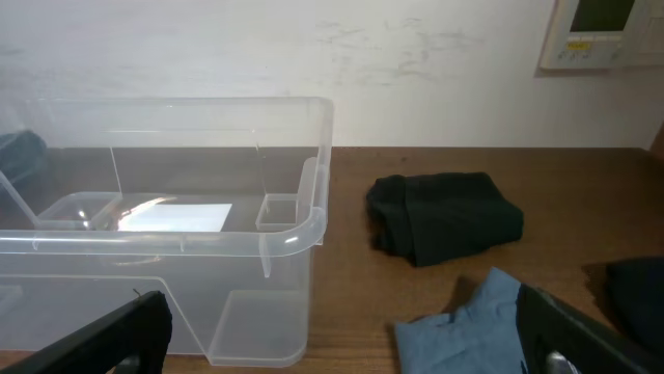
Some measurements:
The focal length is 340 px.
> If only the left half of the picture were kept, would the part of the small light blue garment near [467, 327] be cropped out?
yes
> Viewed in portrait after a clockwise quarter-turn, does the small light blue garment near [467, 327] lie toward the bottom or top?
bottom
